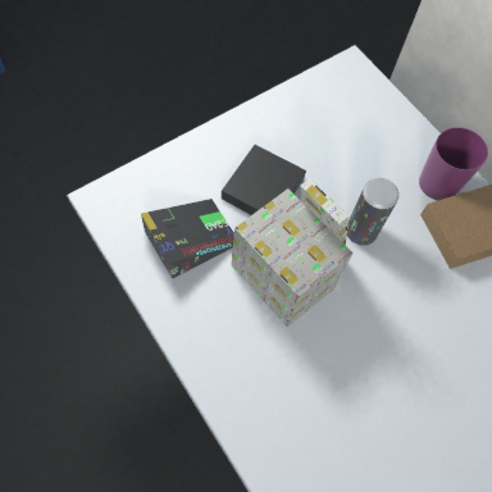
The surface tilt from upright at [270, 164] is 90°.
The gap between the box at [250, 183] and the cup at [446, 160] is 8 inches.
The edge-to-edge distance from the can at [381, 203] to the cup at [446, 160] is 4 inches.
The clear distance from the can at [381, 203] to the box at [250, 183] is 4 inches.
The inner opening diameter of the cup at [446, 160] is 3 inches.
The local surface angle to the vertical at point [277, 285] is 1°.
